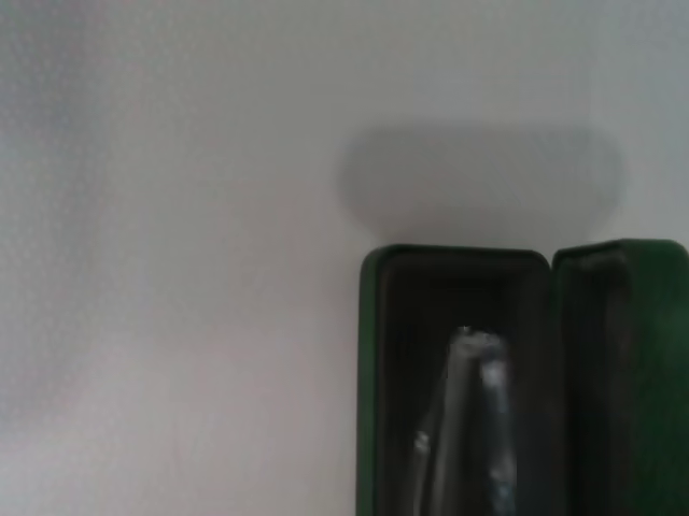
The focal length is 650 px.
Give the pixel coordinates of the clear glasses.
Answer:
(455, 420)

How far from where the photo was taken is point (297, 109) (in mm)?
226

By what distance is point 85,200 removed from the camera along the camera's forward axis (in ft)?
0.67

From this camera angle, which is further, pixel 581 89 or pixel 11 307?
pixel 581 89

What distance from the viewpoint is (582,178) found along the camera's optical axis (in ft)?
0.83

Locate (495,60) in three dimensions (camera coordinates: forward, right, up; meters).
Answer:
(0.248, 0.054, 0.075)

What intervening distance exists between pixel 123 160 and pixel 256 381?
83 mm

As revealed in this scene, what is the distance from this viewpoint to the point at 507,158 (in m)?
0.25

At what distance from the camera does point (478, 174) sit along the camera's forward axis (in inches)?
9.54

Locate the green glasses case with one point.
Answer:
[369,375]

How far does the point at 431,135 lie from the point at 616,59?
0.282 ft

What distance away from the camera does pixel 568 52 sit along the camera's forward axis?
0.26m

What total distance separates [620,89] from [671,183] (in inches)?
1.68

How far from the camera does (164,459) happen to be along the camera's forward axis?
0.21m

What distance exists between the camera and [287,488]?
0.22 m

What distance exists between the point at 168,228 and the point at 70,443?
0.07 m

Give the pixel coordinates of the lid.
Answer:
(634, 355)

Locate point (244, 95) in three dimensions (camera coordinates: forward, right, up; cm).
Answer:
(22.1, -3.6, 5.6)
